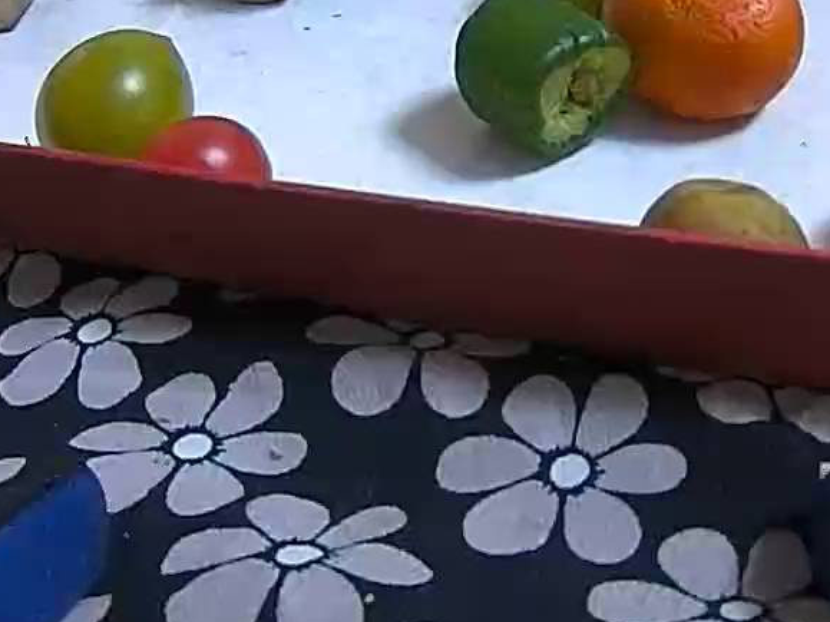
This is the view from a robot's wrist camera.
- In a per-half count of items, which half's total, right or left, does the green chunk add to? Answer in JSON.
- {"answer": "right"}
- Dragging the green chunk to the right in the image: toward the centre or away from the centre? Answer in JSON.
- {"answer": "away from the centre"}
